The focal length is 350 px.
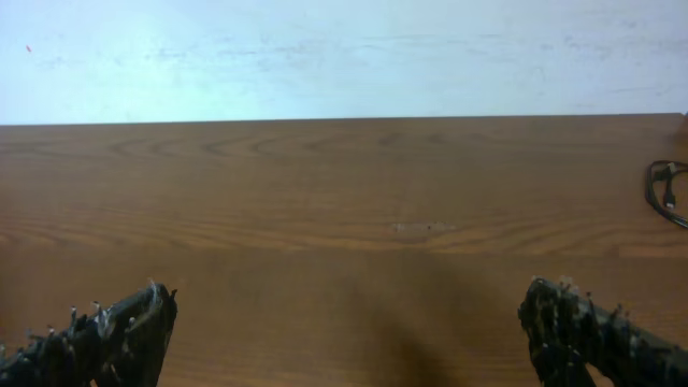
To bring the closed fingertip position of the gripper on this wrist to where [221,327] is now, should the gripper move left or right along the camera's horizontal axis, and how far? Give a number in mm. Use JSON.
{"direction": "left", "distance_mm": 128}

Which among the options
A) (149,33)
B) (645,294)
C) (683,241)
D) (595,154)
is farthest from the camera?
(149,33)

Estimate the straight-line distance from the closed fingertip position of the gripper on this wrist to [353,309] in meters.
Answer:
0.302

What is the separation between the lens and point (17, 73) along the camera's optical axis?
71.8 cm

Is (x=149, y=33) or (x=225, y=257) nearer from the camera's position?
(x=225, y=257)

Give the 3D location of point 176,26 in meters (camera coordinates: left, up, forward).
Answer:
(0.298, 0.301, 0.630)

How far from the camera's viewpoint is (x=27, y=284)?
439mm

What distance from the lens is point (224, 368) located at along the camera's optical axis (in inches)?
13.44

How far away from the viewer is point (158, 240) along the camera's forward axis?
0.482m

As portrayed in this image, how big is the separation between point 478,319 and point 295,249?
0.230m

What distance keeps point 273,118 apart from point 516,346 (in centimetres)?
58.2

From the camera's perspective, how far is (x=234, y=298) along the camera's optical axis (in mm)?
403

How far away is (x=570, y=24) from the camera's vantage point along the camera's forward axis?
1.883 feet

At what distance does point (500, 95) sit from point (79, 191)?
768 millimetres

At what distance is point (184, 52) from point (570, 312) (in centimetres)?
73.7

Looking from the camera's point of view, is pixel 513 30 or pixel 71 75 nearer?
pixel 513 30

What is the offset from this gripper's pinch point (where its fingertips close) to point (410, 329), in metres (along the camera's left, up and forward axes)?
(-0.072, -0.108, 0.265)

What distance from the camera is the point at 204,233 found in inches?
19.19

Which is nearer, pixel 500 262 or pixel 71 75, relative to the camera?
pixel 500 262

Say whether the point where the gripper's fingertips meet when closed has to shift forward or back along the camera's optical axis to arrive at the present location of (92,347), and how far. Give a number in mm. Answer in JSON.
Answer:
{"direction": "back", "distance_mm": 29}

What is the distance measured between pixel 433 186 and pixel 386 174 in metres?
0.077

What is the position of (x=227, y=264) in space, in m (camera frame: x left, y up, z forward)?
(0.144, -0.093, 0.442)

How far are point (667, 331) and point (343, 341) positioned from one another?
12.52 inches

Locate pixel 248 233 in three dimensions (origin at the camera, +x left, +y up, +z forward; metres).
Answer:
(0.127, -0.058, 0.482)

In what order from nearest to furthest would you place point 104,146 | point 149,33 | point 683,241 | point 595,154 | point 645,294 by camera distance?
point 645,294, point 683,241, point 595,154, point 149,33, point 104,146

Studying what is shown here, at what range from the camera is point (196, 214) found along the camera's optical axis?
0.519 meters

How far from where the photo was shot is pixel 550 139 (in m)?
0.611
